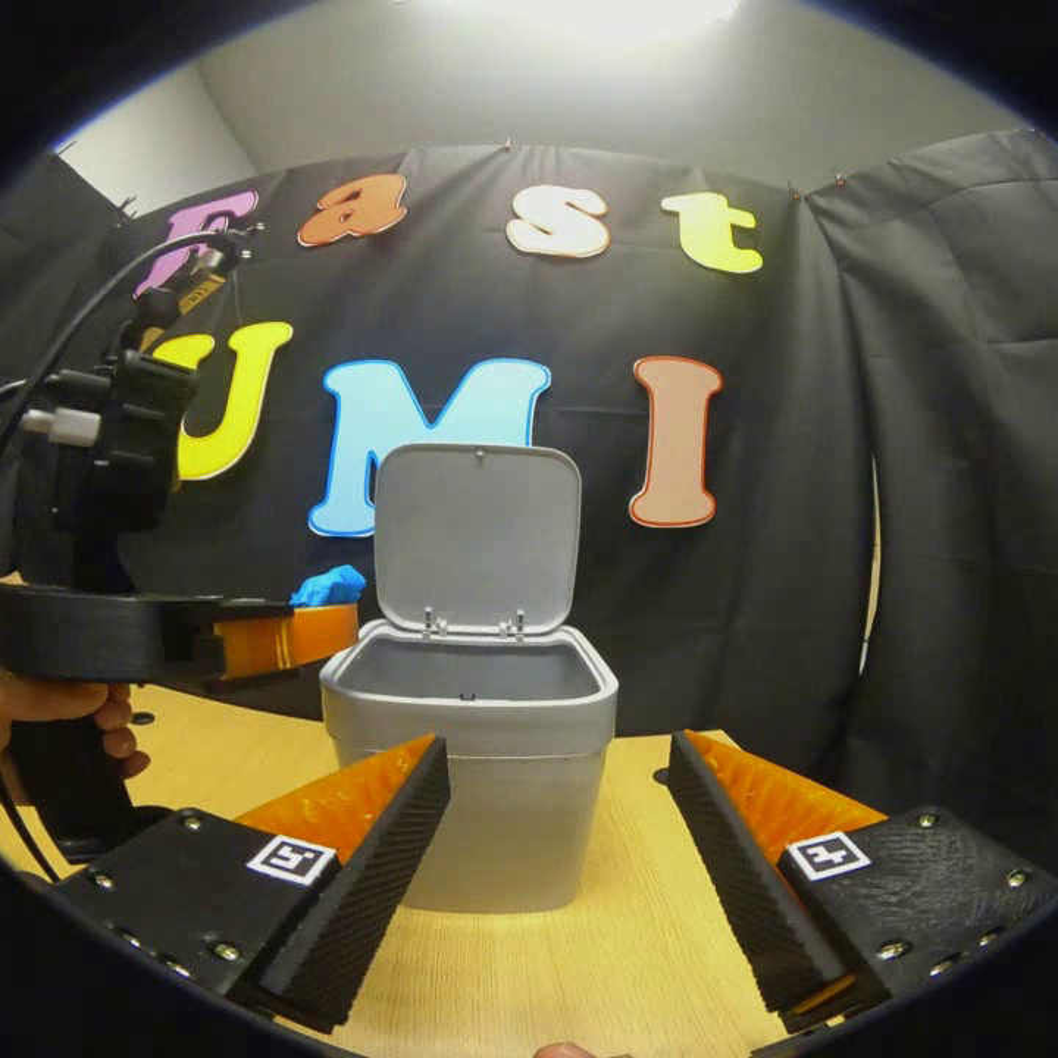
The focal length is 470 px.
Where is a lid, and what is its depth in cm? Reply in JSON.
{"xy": [476, 501], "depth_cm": 42.4}
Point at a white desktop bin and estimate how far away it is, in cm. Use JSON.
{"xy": [470, 666], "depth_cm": 44.7}
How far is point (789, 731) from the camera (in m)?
0.73
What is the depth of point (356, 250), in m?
0.61
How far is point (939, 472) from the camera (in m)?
0.55
